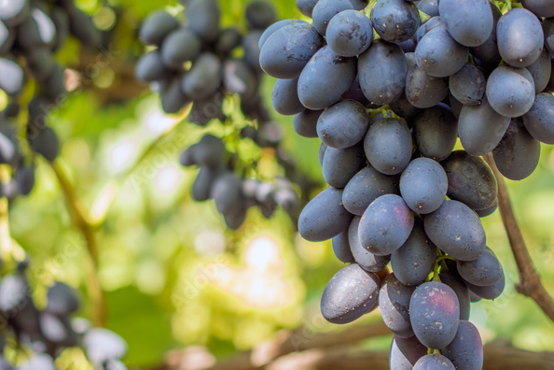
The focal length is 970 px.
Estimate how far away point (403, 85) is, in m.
0.414
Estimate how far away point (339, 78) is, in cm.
41.5
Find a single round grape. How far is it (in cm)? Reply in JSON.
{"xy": [434, 314], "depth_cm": 39.6}
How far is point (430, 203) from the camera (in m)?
0.398
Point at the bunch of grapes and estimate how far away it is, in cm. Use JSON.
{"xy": [413, 128], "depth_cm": 43.1}
